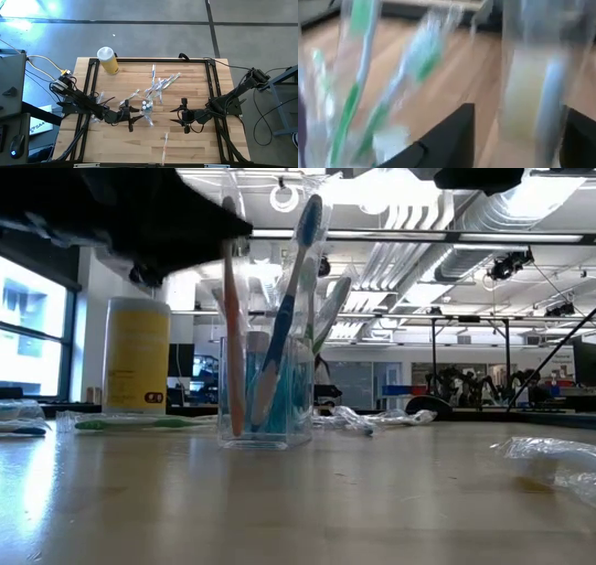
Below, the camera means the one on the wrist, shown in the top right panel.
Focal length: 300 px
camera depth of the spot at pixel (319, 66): 19.1 inches
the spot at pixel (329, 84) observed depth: 17.2 inches
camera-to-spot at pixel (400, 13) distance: 26.3 inches
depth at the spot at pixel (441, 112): 14.9 inches
